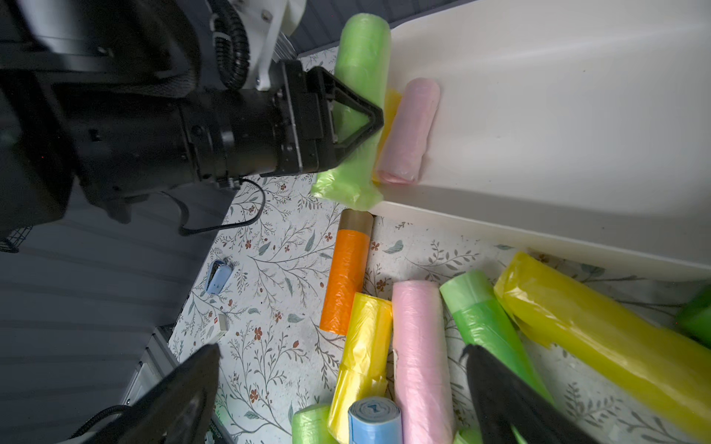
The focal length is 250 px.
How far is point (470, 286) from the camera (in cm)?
22.8
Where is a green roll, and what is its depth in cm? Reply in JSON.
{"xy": [362, 58], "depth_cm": 21.1}
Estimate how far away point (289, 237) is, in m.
0.439
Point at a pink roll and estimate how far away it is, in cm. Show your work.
Pixel: (410, 131)
Edge pixels: (393, 183), (425, 78)
Size in the image = sqrt((425 - 393)^2 + (183 - 78)^2) = 110 px
True size: about 14.3 cm
Depth = focal length * true size / size in the image = 250 * 14.3 / 110 = 32.5 cm
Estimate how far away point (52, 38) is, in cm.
9.5
